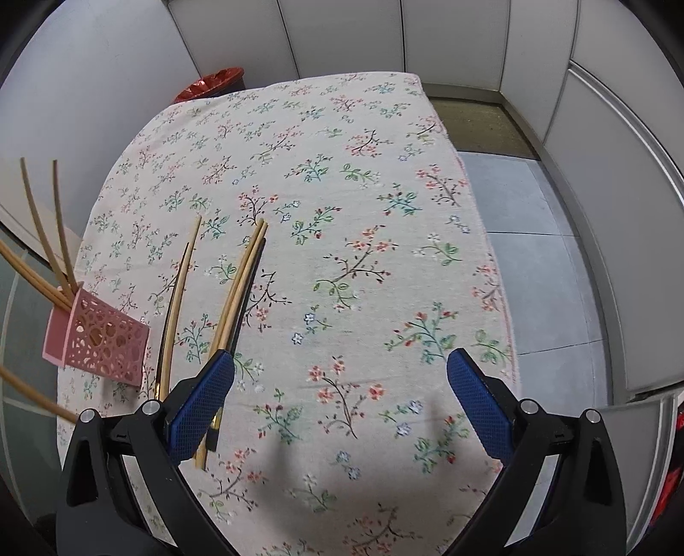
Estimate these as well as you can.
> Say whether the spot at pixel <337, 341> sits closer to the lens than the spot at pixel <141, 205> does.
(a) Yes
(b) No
a
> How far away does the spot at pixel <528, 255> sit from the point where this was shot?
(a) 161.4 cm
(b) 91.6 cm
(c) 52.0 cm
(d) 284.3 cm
c
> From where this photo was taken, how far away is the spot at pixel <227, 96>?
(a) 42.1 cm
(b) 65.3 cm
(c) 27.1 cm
a
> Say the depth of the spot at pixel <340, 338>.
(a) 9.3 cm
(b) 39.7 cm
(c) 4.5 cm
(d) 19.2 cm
d
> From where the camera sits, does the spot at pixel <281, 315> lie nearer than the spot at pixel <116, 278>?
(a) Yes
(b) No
a
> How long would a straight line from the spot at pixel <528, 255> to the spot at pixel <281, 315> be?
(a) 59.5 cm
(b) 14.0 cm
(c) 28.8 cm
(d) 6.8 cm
a
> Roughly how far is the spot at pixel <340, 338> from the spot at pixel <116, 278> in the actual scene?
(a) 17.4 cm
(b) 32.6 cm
b
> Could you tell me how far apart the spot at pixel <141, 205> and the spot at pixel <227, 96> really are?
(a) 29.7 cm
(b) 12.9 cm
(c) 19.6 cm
a
